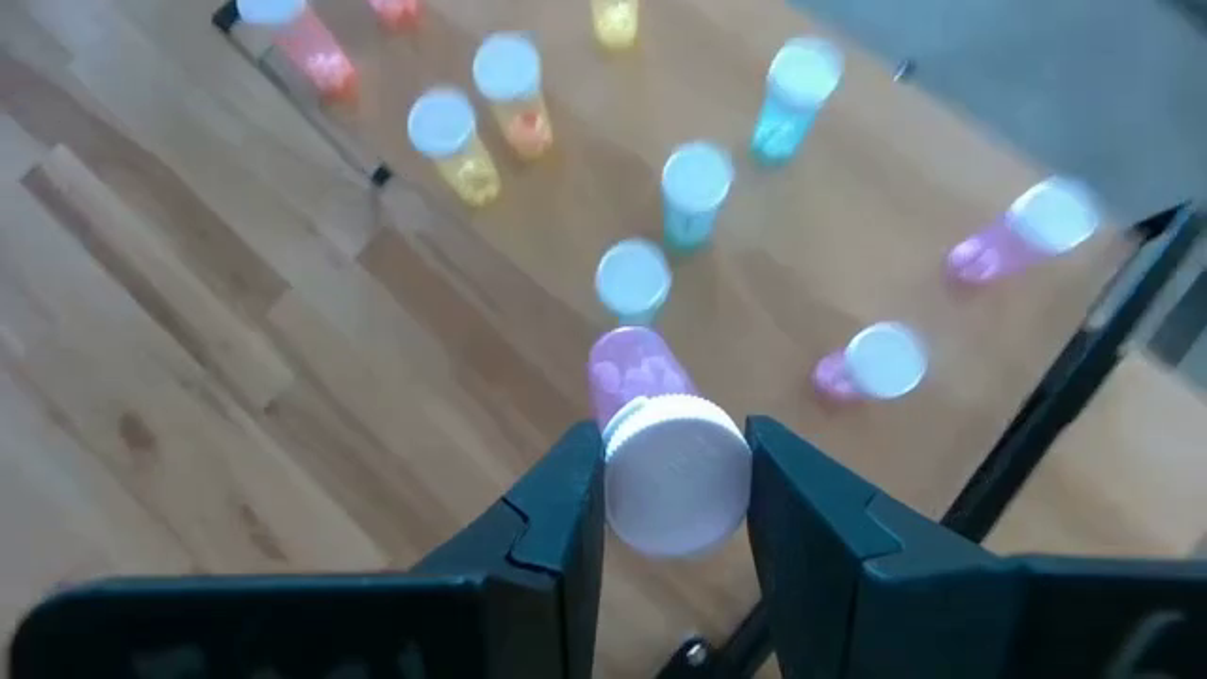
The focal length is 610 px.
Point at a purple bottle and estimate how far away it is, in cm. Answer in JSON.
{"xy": [1049, 219], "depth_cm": 22.8}
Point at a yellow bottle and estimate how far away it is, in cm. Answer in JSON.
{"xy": [442, 125], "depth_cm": 24.3}
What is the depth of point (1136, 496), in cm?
40.9
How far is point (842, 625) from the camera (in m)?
0.064
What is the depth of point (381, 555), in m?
0.420
